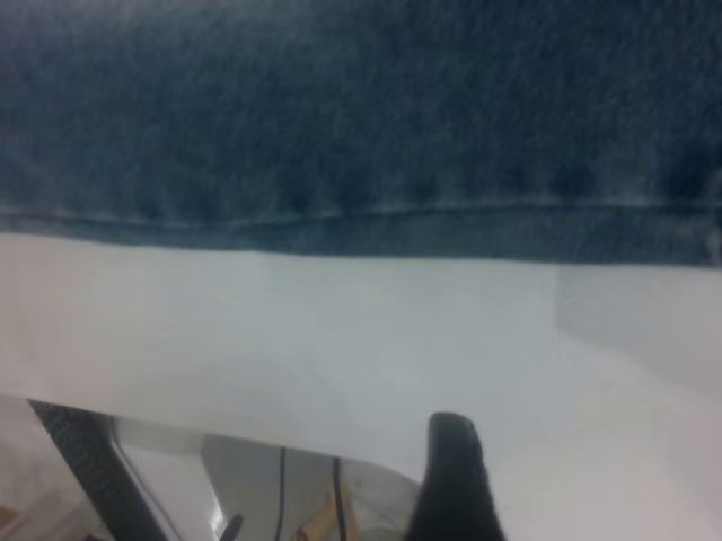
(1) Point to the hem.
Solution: x=361, y=221
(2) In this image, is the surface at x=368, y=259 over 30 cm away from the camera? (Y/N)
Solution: N
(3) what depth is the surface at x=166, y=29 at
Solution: Maybe 18.7 cm.
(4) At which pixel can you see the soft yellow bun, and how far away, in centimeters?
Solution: The camera can't see the soft yellow bun from here.
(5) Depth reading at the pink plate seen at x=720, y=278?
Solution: I don't see a pink plate.
